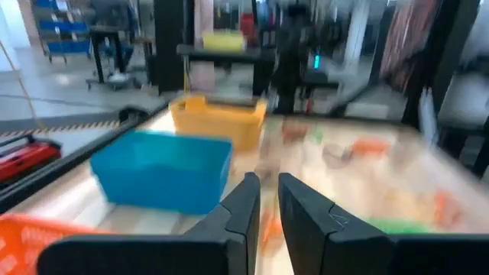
Question: Gripper-to-orange basket near (27, 233) alignment offset, please. Answer in centimeters.
Answer: 23.1 cm to the left; 11.7 cm down.

Question: The blue basket near (173, 180) is to the right of the end effector, true?
Answer: No.

Question: Is the gap between the fingertips and the yellow basket near (204, 119) smaller than 19 cm?
Answer: No.

Question: Along the gripper's forward direction, how far do the fingertips have left to the orange basket near (27, 233)? Answer in centimeters.
Answer: 10.2 cm.

